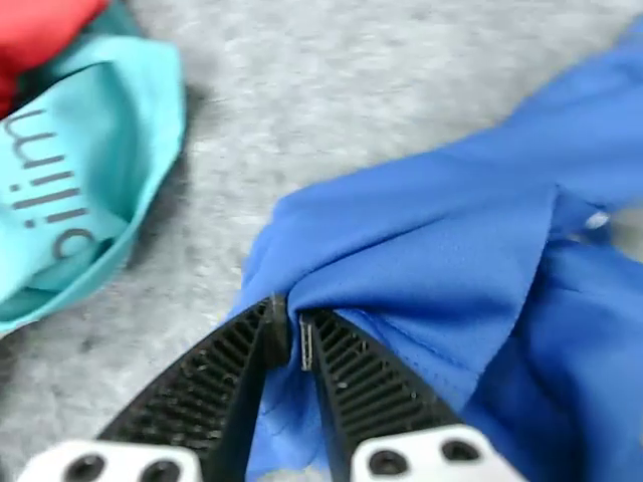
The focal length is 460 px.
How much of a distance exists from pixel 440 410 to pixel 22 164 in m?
0.134

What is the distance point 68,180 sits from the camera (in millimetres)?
142

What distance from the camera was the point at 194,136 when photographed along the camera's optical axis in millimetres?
187

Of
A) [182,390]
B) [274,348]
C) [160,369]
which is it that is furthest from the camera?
[160,369]

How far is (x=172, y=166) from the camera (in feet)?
0.606

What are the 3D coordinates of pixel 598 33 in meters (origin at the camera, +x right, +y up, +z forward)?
(0.120, 0.083, 0.189)

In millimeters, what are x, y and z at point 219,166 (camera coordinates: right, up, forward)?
(-36, 28, 185)

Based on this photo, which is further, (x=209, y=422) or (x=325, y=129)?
(x=325, y=129)

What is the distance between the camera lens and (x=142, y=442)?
79 millimetres

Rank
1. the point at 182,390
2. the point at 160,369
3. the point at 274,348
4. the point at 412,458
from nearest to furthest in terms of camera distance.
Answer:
1. the point at 412,458
2. the point at 182,390
3. the point at 274,348
4. the point at 160,369

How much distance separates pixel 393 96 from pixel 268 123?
52mm

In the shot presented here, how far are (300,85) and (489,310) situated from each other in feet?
0.380

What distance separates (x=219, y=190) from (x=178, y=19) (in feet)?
0.245

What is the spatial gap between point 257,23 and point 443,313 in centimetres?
14.0

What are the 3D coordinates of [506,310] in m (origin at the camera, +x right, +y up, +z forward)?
(0.055, -0.021, 0.129)

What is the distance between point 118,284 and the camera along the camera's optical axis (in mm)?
181

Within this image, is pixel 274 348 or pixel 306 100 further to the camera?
pixel 306 100

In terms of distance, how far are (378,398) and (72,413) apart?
0.140 metres

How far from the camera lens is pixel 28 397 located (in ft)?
0.578

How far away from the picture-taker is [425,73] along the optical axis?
7.37 inches

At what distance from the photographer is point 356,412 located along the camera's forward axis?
0.285 ft

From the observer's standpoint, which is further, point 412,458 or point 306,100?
point 306,100

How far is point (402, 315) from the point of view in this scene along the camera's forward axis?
13.2 centimetres
